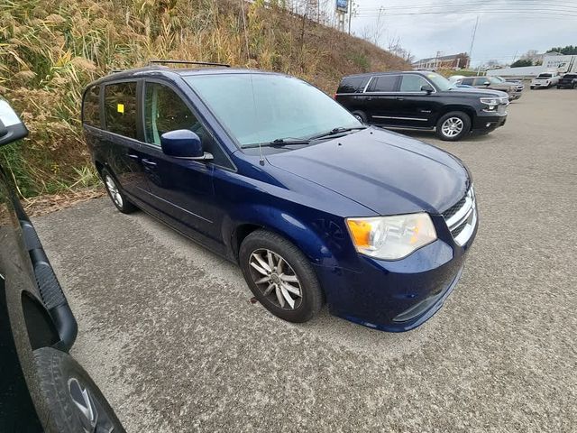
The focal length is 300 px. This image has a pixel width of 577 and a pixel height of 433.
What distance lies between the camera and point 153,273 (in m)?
2.63

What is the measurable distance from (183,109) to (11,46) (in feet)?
15.6

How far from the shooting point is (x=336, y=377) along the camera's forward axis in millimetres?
1698

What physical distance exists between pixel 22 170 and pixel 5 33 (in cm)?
239

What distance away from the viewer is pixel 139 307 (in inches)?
89.4

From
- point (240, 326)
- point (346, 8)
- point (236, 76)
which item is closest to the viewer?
point (240, 326)

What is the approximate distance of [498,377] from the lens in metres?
1.65

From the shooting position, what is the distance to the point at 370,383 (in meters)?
1.66

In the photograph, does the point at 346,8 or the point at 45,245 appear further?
the point at 346,8

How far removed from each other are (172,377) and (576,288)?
2.91 meters

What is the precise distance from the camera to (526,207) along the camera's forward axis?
364cm

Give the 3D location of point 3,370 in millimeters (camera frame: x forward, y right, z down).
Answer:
(759, -715, 385)

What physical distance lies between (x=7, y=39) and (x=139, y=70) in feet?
14.1

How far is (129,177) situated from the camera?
3064 millimetres

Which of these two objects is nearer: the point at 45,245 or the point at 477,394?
the point at 477,394

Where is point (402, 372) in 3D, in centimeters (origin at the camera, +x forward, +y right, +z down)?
(171, 64, 88)

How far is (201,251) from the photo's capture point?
2.91 m

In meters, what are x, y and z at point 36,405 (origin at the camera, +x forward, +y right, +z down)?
(0.79, -0.66, 0.49)

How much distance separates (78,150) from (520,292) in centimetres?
611

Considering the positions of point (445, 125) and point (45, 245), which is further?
point (445, 125)

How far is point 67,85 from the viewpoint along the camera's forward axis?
5043 mm

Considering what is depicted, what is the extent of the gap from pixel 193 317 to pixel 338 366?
1.06 meters

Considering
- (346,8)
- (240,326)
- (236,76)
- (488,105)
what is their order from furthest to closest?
(346,8), (488,105), (236,76), (240,326)
